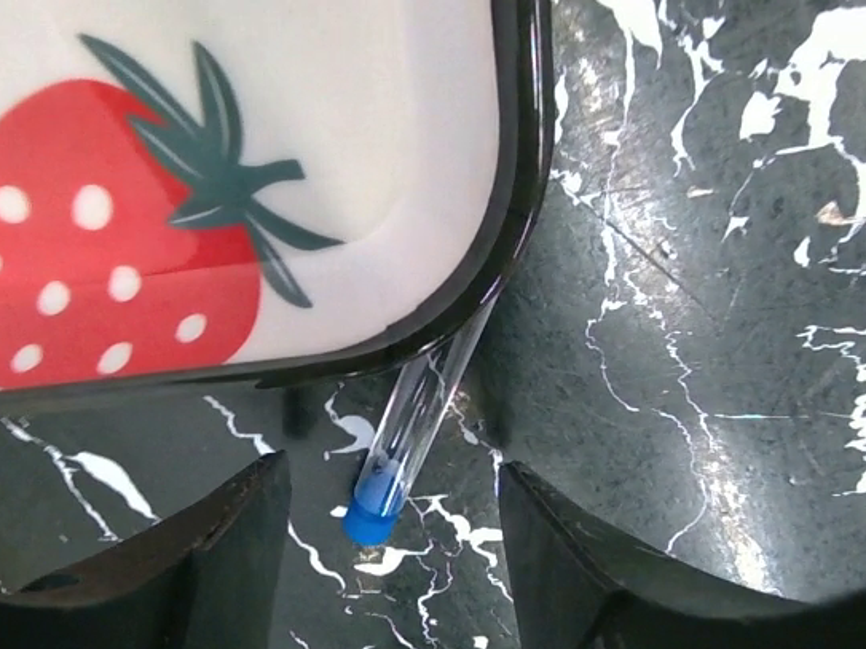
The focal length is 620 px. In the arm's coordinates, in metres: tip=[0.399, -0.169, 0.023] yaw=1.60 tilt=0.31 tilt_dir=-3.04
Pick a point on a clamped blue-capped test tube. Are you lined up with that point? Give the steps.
Clamped blue-capped test tube: at (429, 378)
Going straight down, the gripper lands at: (399, 447)
Error right in the picture: about 0.008 m
Error up in the picture: about 0.021 m
Picture right, in the arm's axes = (cos(yaw), sin(yaw)) = (cos(1.60), sin(1.60)) = (-0.029, 1.000)
Picture up, in the arm's axes = (-sin(yaw), cos(yaw)) = (-1.000, -0.029)
Move = error right * picture right + error up * picture up = 0.008 * (-0.029, 1.000) + 0.021 * (-1.000, -0.029) = (-0.021, 0.007) m
Target = tip + move = (0.399, -0.169) + (-0.021, 0.007) = (0.378, -0.162) m
Distance to move = sqrt((-0.021)^2 + 0.007^2) = 0.022 m
Lined up (within 0.02 m)? 0.022 >= 0.02, so no
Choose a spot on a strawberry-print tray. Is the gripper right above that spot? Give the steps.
Strawberry-print tray: at (145, 187)
Going straight down, the gripper lands at: (399, 447)
Error right in the picture: about -0.049 m
Error up in the picture: about 0.064 m
Picture right, in the arm's axes = (cos(yaw), sin(yaw)) = (cos(1.60), sin(1.60)) = (-0.029, 1.000)
Picture up, in the arm's axes = (-sin(yaw), cos(yaw)) = (-1.000, -0.029)
Move = error right * picture right + error up * picture up = -0.049 * (-0.029, 1.000) + 0.064 * (-1.000, -0.029) = (-0.063, -0.051) m
Target = tip + move = (0.399, -0.169) + (-0.063, -0.051) = (0.336, -0.220) m
Distance to move = sqrt((-0.063)^2 + (-0.051)^2) = 0.081 m
Lined up (within 0.02 m)? 0.081 >= 0.02, so no
